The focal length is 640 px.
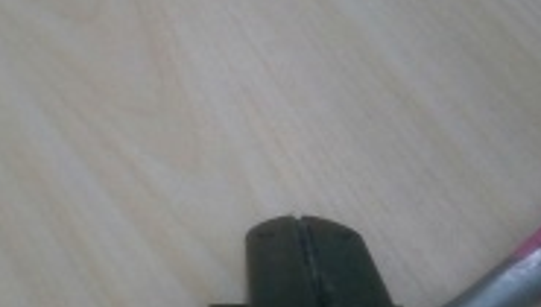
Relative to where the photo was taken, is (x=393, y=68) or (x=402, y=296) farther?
(x=393, y=68)

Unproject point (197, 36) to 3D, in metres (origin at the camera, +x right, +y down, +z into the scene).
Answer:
(-0.017, -0.026, 0.148)

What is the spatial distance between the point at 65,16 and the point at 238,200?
0.206 ft

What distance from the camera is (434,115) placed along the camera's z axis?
0.14 metres

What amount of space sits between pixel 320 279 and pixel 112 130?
7.0 cm

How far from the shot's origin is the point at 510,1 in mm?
150

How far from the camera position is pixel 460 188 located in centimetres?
13.1

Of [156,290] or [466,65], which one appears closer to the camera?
[156,290]

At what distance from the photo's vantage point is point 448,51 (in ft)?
0.47

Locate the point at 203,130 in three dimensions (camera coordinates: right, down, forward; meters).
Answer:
(-0.015, -0.005, 0.138)

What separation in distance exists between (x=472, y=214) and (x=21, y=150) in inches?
3.76

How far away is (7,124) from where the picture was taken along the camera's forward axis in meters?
0.14

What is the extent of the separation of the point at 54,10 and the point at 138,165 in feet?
0.15

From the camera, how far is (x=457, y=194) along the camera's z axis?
130 mm

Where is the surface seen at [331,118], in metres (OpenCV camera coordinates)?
(0.013, -0.007, 0.138)

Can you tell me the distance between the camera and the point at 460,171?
0.13 metres

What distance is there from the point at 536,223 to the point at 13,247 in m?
0.10

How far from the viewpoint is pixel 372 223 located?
0.419 feet

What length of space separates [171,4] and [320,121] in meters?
0.05

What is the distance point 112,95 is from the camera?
0.14 metres

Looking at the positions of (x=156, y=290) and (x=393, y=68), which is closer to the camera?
(x=156, y=290)
